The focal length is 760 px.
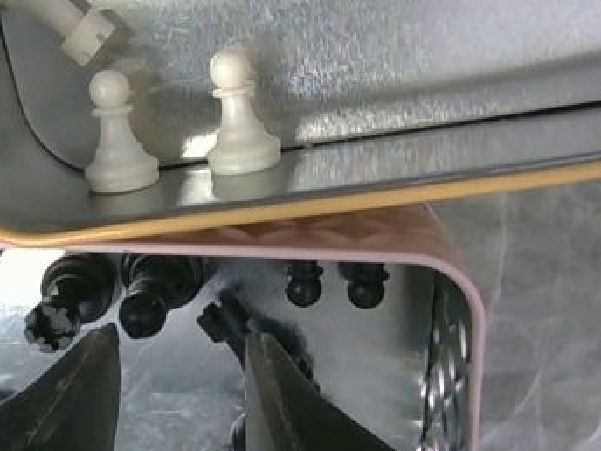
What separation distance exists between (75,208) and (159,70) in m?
0.04

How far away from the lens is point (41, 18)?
15.5 cm

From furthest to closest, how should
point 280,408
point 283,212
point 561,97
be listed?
1. point 561,97
2. point 283,212
3. point 280,408

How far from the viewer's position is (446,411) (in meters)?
0.17

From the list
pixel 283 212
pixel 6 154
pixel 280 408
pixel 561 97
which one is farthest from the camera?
pixel 561 97

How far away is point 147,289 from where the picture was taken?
0.17m

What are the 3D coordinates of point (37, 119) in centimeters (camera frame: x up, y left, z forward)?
(2.4, 6.0, 16.9)

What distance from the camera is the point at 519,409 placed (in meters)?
0.20

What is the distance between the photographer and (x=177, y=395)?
0.19 m

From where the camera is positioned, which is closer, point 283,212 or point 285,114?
point 283,212

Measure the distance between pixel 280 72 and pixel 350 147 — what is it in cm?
2.2

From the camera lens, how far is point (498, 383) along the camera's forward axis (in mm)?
193

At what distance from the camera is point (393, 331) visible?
0.615 feet

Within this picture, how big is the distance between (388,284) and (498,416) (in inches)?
1.82

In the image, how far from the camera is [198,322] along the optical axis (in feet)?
0.58

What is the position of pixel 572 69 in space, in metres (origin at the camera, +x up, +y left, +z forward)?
(0.033, -0.056, 0.167)

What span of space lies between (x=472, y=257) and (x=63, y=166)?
0.10 m

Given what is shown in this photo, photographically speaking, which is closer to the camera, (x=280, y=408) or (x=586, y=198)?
(x=280, y=408)

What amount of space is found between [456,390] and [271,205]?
0.06 metres

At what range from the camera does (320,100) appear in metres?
0.17

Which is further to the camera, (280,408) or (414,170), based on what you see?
(414,170)

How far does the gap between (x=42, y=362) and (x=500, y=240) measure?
11.8 cm

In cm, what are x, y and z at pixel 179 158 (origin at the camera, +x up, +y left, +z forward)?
(1.5, 2.8, 17.1)
